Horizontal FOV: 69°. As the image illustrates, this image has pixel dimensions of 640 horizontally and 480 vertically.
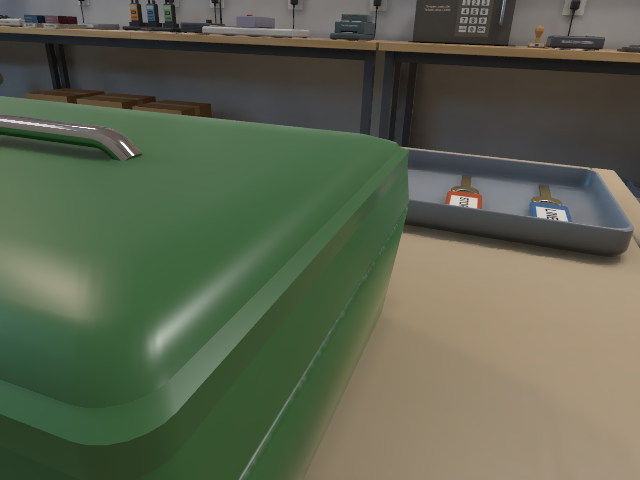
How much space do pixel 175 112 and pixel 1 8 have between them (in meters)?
1.771

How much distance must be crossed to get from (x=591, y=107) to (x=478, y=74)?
1.736ft

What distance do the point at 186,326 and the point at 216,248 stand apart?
0.068ft

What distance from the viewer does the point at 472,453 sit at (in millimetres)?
146

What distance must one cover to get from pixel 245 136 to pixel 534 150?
2.419 meters

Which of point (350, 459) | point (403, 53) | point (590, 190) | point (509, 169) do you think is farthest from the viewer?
point (403, 53)

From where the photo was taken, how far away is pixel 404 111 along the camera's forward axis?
2.446 m

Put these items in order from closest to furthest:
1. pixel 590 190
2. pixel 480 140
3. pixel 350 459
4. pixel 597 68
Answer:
pixel 350 459, pixel 590 190, pixel 597 68, pixel 480 140

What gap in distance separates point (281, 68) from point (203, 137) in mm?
2597

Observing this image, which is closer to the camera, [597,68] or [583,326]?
[583,326]

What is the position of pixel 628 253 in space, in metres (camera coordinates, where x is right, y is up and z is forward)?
(0.190, -0.008, 0.288)

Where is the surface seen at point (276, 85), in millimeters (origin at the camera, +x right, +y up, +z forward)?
(-245, 871, 2639)

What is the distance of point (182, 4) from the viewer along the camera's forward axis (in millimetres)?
2656

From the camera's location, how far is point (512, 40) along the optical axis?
2158 millimetres

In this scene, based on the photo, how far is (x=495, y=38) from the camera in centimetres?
184.7

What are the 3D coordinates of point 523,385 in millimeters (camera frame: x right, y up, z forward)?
(76, -54, 175)

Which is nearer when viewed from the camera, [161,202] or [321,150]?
[161,202]

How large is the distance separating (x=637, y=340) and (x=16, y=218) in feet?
0.763

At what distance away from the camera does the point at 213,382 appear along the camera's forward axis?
63 millimetres

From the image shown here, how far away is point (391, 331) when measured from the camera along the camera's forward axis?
204 millimetres

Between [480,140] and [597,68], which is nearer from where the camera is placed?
[597,68]

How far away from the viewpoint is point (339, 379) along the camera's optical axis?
14.3 cm

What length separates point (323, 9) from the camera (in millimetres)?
2399
